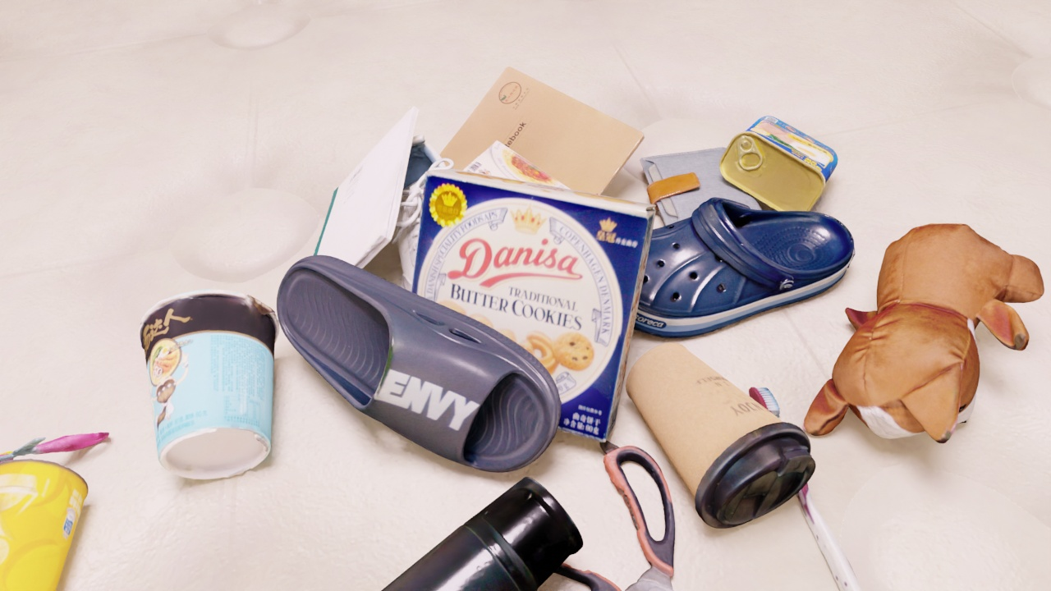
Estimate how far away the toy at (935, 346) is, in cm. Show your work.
Edge pixels: (981, 236), (876, 434)
Physical size parallel to the image plane: about 17.6 cm
Size in the image = sqrt((981 - 876)^2 + (434 - 236)^2) = 224 px
Focal length: about 750 px
Distance = focal length * physical size / size in the image = 750 * 17.6 / 224 = 58.9 cm
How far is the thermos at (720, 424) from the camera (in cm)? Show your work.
Edge pixels: (665, 343), (765, 514)
Physical size parallel to the image plane: about 14.6 cm
Size in the image = sqrt((765 - 665)^2 + (514 - 343)^2) = 198 px
Distance = focal length * physical size / size in the image = 750 * 14.6 / 198 = 55.3 cm
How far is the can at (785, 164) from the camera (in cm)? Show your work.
Edge pixels: (731, 139), (823, 191)
Physical size parallel to the image plane: about 10.8 cm
Size in the image = sqrt((823 - 731)^2 + (191 - 139)^2) = 106 px
Distance = focal length * physical size / size in the image = 750 * 10.8 / 106 = 76.4 cm
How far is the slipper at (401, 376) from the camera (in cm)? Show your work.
Edge pixels: (277, 293), (555, 433)
Physical size parallel to the image plane: about 23.7 cm
Size in the image = sqrt((555 - 277)^2 + (433 - 293)^2) = 311 px
Distance = focal length * physical size / size in the image = 750 * 23.7 / 311 = 57.2 cm
